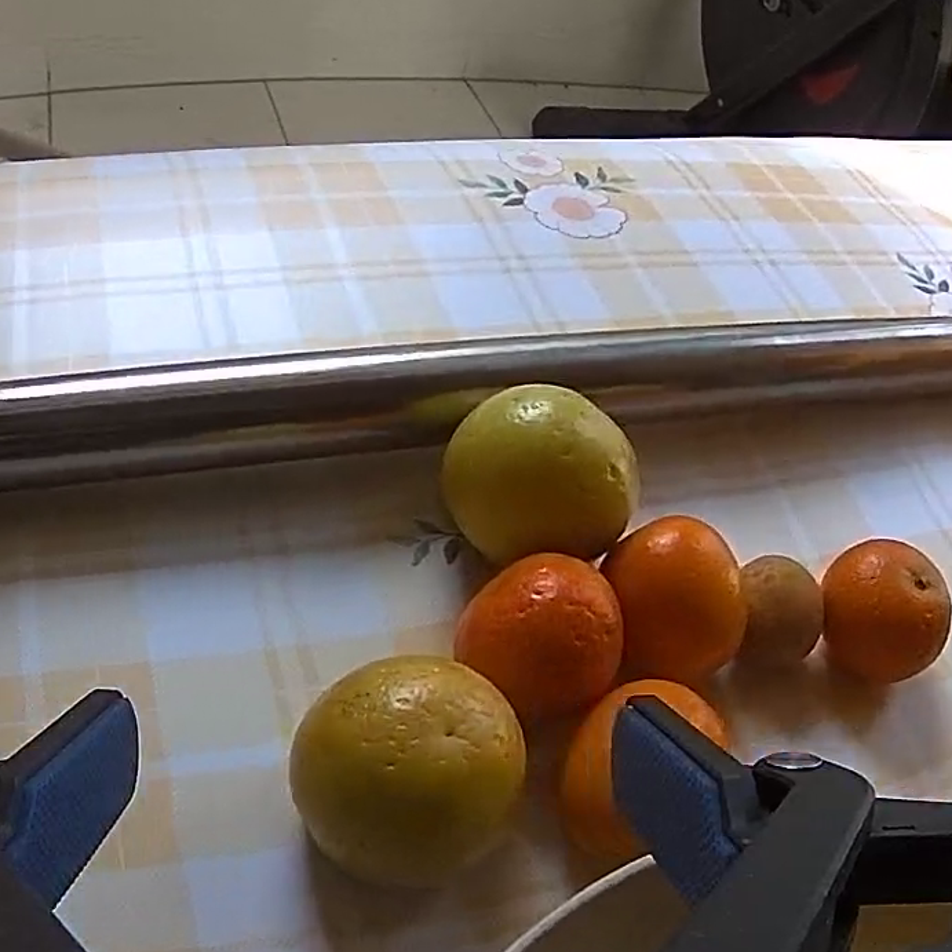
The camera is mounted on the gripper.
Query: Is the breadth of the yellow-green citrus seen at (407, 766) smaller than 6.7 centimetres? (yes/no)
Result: Yes.
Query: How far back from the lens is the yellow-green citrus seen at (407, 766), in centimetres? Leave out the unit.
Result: 17.5
